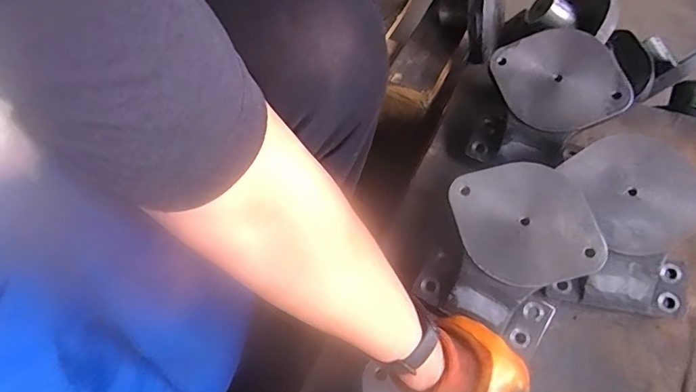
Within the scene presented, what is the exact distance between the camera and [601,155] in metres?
0.512

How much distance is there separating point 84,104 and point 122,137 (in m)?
0.018

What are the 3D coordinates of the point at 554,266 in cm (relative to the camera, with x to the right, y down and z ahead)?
(22.0, 7.4, 48.5)

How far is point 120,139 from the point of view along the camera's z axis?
178 mm

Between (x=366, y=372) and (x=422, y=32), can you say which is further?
(x=422, y=32)

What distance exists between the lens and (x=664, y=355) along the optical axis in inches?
19.76

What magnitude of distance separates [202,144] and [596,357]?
0.503m

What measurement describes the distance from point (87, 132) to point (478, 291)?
16.86 inches

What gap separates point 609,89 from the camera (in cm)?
56.1

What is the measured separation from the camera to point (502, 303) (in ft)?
1.623

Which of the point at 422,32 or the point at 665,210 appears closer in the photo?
the point at 665,210

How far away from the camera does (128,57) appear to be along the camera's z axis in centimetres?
16.1

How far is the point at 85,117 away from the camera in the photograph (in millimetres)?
167

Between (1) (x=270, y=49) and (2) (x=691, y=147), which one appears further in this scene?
(2) (x=691, y=147)

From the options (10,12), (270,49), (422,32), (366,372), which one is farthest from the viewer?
(422,32)

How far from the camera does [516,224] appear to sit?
498 mm

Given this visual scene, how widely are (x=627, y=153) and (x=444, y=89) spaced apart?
1.218 ft

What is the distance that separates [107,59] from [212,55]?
43 millimetres

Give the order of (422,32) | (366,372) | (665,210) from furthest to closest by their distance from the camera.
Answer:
(422,32), (665,210), (366,372)

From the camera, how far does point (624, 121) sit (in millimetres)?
615

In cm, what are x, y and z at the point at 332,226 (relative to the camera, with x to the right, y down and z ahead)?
(-0.9, 1.8, 27.2)

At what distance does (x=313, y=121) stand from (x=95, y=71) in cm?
12.7

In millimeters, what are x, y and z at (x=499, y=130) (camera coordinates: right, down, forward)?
(202, -87, 608)
